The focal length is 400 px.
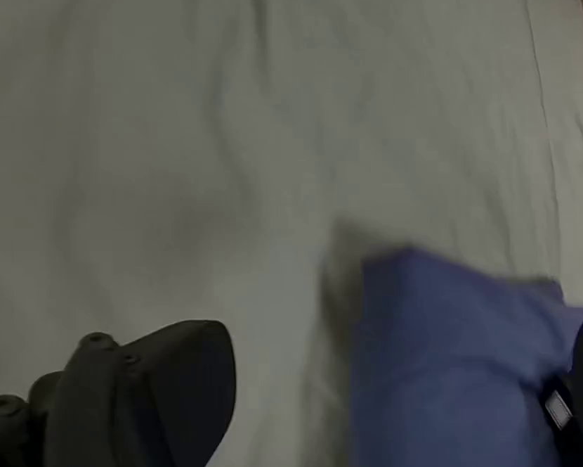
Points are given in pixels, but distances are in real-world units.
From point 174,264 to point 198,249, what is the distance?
16 mm

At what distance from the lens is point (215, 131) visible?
0.26 meters

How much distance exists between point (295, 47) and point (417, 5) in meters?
0.20

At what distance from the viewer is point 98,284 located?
207 mm

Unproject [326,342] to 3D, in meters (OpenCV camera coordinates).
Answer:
(0.018, 0.065, 0.234)

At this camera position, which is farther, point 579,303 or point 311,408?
point 579,303

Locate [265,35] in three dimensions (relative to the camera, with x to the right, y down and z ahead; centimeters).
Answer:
(-2.8, -15.8, 30.0)

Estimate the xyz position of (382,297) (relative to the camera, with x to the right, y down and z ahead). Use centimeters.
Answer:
(4.9, 3.7, 21.9)

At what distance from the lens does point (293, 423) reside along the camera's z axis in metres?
0.21

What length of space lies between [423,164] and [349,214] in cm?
8.7

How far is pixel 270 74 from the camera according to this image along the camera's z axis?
0.29 m

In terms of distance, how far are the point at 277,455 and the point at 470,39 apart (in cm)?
46.2

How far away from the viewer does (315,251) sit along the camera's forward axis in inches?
9.93

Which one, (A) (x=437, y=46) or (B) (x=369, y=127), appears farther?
(A) (x=437, y=46)

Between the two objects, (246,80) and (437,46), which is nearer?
(246,80)

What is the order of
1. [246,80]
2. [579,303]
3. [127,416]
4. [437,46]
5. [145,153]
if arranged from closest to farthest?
[127,416] < [145,153] < [246,80] < [579,303] < [437,46]

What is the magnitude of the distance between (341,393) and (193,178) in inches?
6.06

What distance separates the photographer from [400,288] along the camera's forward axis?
21.3 cm

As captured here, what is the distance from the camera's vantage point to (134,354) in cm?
8.1

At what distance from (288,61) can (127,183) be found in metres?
0.16

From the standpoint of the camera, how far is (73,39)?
246 millimetres

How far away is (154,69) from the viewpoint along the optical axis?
259 millimetres

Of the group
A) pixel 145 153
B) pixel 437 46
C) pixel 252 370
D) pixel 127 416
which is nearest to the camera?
pixel 127 416
